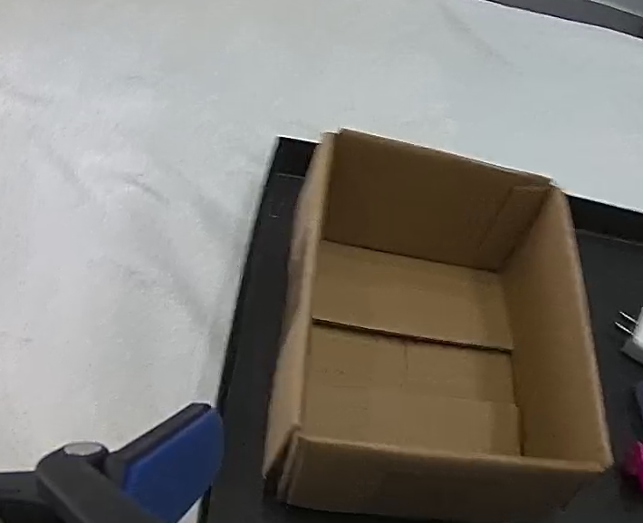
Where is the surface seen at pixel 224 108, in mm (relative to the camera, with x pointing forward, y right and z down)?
(569, -86, -130)

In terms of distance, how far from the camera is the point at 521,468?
11.37 inches

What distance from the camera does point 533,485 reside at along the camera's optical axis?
0.31 m

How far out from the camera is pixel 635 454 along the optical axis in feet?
1.28

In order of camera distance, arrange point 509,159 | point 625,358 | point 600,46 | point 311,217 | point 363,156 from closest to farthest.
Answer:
point 311,217 → point 363,156 → point 625,358 → point 509,159 → point 600,46

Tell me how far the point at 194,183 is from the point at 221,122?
0.08m

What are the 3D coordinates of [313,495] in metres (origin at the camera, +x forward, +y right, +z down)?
(0.326, -0.006, 0.116)

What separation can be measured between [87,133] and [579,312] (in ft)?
1.31

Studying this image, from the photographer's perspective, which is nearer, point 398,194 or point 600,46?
point 398,194

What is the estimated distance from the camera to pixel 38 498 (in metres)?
0.09

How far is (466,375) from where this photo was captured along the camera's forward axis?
1.388 ft

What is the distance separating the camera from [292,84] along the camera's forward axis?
60.6cm

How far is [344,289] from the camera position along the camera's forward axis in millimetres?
447

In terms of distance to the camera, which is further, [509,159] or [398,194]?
[509,159]

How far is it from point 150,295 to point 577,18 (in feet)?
5.61

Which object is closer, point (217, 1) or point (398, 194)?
point (398, 194)

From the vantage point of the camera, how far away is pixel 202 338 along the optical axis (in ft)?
1.40

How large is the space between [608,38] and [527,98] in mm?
221

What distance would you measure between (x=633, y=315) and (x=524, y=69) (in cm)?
31.7

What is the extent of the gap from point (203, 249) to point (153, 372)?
0.10 m

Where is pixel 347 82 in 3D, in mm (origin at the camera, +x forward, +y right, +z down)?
(623, 22, -168)

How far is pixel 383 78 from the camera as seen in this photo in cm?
63.5

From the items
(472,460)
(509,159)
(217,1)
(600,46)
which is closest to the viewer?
(472,460)
